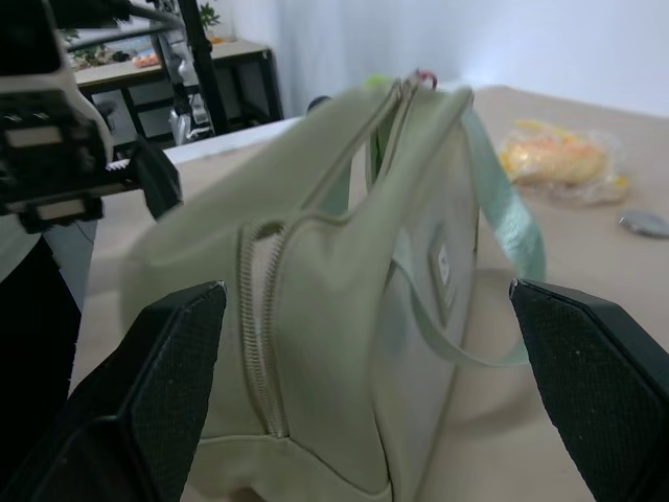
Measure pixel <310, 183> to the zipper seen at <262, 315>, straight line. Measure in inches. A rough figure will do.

2 inches

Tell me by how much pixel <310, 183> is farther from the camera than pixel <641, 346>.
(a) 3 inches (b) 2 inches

a

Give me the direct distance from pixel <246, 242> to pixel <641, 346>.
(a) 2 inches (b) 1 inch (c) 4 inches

c

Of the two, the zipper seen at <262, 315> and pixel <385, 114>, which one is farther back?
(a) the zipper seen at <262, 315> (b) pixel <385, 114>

b

